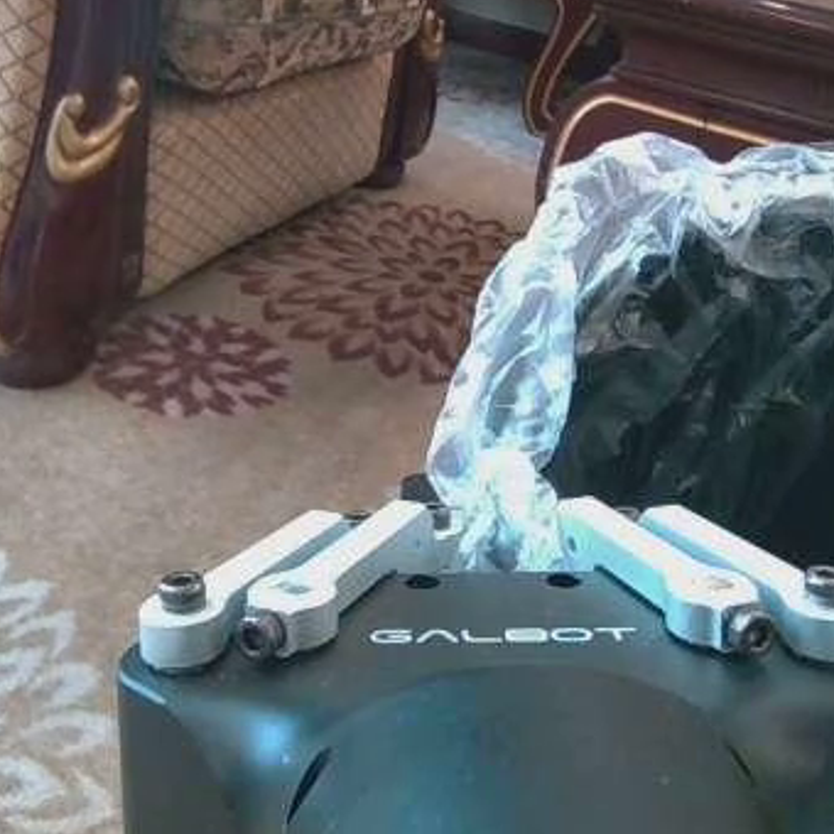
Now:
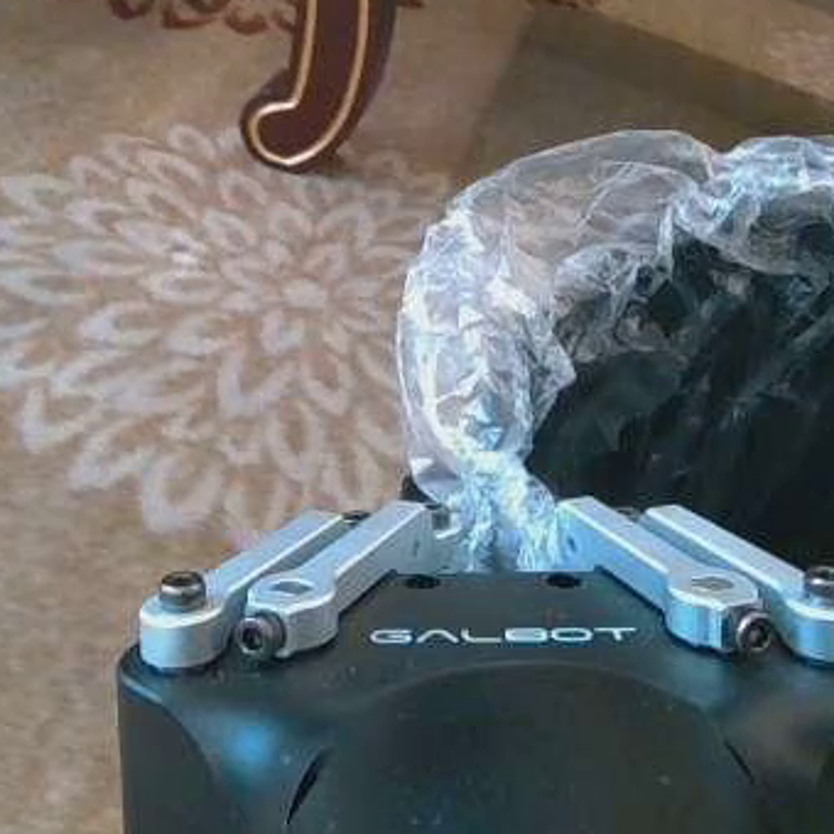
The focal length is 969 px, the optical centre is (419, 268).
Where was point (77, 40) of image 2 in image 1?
[356, 400]
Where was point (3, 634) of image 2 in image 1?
out of view
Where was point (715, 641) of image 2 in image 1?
moved
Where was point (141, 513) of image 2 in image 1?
out of view
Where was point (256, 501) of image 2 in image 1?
out of view
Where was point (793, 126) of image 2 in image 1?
out of view
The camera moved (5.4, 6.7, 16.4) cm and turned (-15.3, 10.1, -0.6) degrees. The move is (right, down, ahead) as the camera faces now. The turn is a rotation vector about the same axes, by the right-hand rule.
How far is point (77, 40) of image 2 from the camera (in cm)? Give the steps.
Same point in image 1: (356, 400)
Lens distortion: small
Without the rotation = (356, 400) rotated by (15.3, -10.1, 0.6) degrees = (180, 137)
Shift in x = 180 − 77 = 103 px
Pixels from centre = 180 − 419 = -239 px
Depth = (focal length × move right − pixels from centre × move ahead) ÷ shift = (969 × 5.4 − (-239) × 16.4) ÷ 103 = (5232.6 − (-3919.6)) ÷ 103 = 9152.2 ÷ 103 = 88.9 cm
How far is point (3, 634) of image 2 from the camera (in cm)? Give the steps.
Same point in image 1: out of view, so can't triangulate
Depth by eye ≈ 44.3 cm
